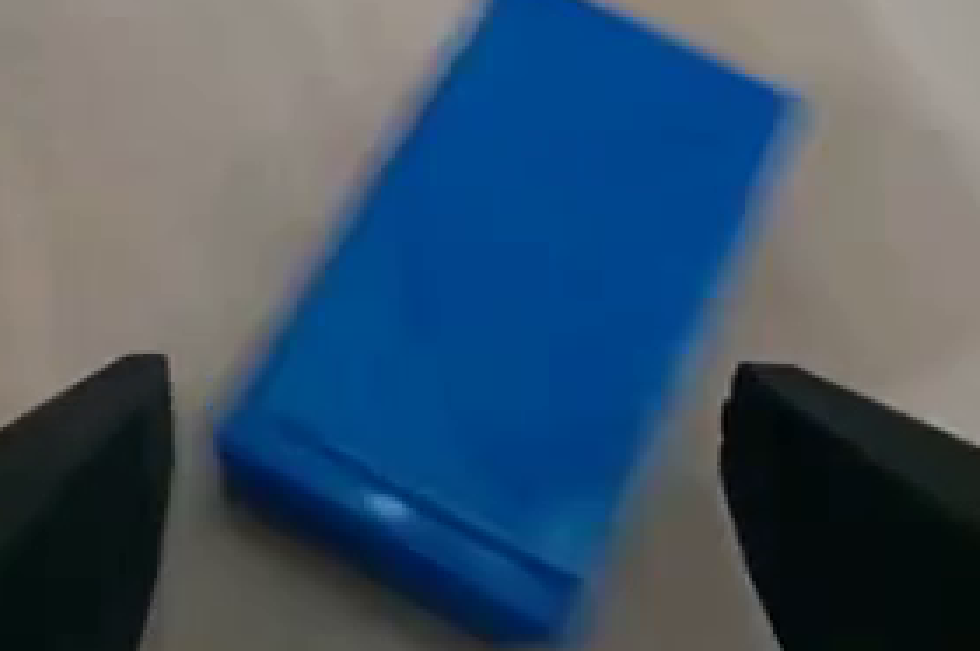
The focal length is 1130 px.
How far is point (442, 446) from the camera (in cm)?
9.7
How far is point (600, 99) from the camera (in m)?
0.114
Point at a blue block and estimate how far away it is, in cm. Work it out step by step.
Position in the image: (519, 285)
Edge pixels: (372, 574), (646, 26)
Apparent size = sqrt((646 - 372)^2 + (574 - 26)^2) = 613 px
True size ≈ 6.1 cm
Depth = focal length * true size / apparent size = 1130 * 6.1 / 613 = 11.2 cm
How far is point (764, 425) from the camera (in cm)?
9.4
